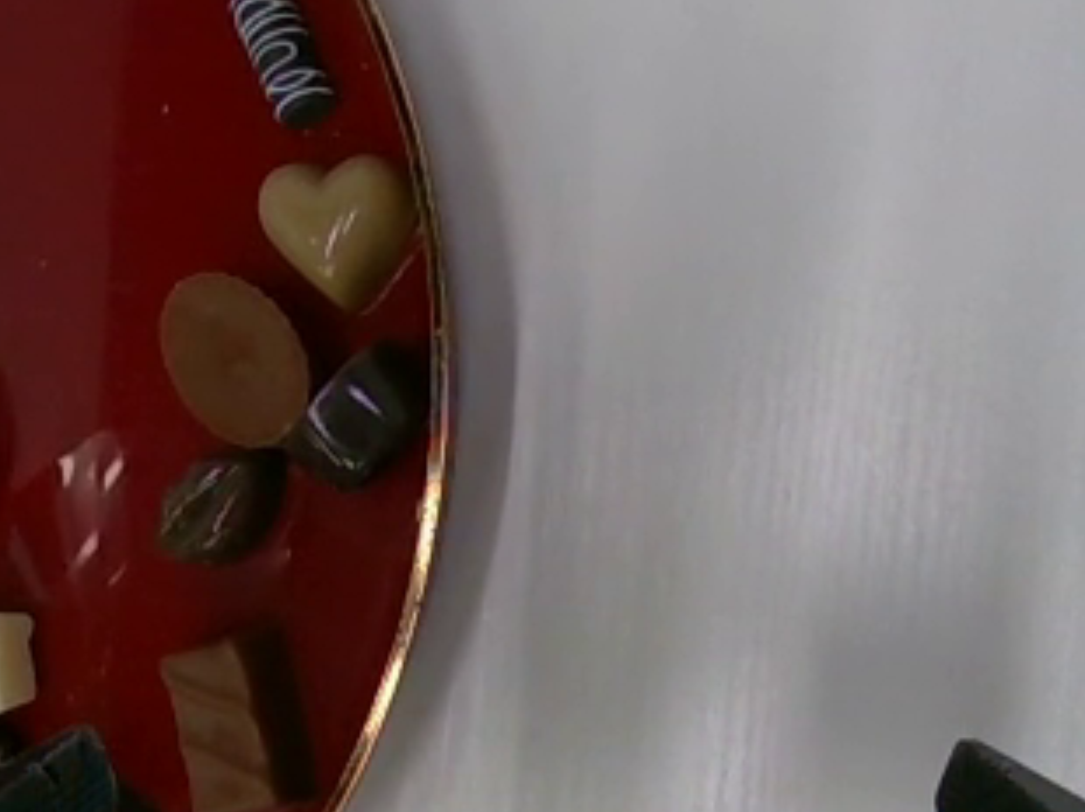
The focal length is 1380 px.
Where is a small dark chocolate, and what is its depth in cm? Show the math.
Position in the image: (372, 411)
Edge pixels: (311, 470), (417, 364)
Size in pixels = √((417 − 311)² + (470 − 364)²) = 150 px
True size ≈ 2.6 cm
Depth = focal length × true size ÷ size in pixels = 1380 × 2.6 ÷ 150 = 23.9 cm
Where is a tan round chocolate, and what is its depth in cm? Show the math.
Position in the image: (232, 344)
Edge pixels: (186, 406), (280, 312)
Size in pixels = √((280 − 186)² + (406 − 312)²) = 133 px
True size ≈ 2.5 cm
Depth = focal length × true size ÷ size in pixels = 1380 × 2.5 ÷ 133 = 25.9 cm
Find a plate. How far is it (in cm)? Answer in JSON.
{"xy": [15, 131], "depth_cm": 28.1}
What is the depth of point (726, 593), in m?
0.244
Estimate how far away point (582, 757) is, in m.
0.255
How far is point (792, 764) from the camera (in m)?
0.243
